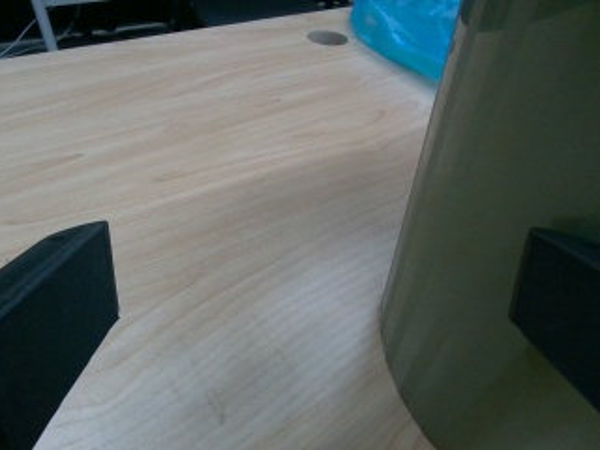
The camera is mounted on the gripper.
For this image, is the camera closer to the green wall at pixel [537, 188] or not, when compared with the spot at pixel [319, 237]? yes
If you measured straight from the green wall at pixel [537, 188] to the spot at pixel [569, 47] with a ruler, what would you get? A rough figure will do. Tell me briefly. Roughly 3 centimeters in a straight line.
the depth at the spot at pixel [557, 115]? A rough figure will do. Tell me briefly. About 10 centimeters from the camera.
